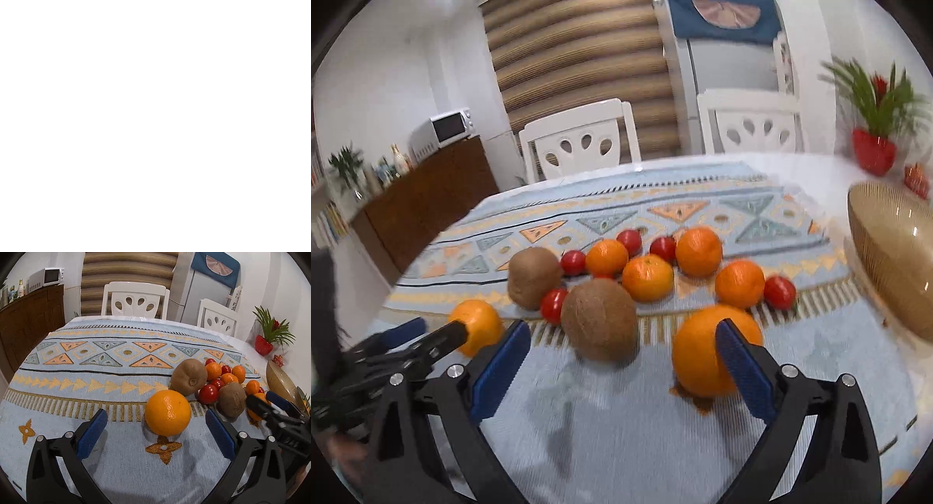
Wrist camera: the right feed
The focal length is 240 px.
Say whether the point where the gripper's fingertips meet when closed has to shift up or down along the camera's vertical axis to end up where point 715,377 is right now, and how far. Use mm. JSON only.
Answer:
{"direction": "down", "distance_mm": 28}

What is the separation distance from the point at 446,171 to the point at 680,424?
1.701 m

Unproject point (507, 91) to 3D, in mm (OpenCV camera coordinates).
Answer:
(-898, -1292, 1392)

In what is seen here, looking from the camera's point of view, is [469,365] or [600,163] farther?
[600,163]

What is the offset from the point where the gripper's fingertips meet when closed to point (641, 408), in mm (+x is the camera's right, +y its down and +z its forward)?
(12, 64, 6)

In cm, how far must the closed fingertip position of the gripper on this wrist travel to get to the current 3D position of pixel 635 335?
4.3

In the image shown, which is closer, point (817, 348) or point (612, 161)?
point (817, 348)

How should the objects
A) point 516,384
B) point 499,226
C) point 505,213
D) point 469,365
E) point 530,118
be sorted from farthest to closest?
point 530,118 > point 505,213 > point 499,226 > point 516,384 > point 469,365

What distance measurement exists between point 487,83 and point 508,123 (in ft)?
1.397

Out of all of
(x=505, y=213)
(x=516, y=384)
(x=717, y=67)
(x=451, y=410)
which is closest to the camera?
(x=451, y=410)

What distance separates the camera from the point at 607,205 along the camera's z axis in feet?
1.163

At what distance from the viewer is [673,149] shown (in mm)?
1632

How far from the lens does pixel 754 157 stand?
477 mm

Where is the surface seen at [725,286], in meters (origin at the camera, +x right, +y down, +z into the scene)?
(0.078, 0.023, 0.169)

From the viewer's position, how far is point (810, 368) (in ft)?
0.386

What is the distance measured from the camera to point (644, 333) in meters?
0.183

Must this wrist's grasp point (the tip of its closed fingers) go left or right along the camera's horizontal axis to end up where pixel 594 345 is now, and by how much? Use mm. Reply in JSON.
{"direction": "left", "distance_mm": 19}

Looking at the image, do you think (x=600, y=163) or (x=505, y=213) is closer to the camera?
(x=505, y=213)

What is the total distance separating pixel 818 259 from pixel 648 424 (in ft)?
0.745

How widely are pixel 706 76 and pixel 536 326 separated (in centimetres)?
115.4

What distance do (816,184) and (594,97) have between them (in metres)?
1.604

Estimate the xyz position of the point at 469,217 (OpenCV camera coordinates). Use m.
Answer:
(-0.391, -0.100, 0.519)

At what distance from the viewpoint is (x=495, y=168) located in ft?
5.794

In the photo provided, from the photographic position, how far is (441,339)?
0.119m

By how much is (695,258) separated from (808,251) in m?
0.139

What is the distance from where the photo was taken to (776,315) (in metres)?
0.162

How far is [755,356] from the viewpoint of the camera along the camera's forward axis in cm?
7.6
